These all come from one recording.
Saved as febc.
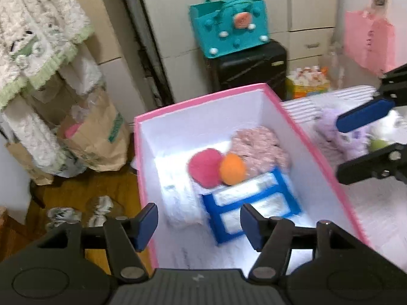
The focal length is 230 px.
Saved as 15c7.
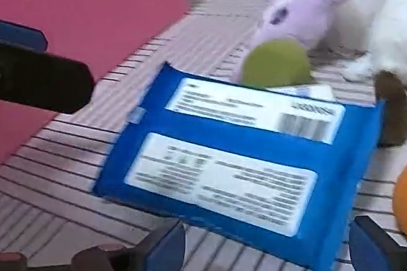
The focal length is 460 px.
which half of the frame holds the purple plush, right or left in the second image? Right.
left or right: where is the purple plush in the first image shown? Right.
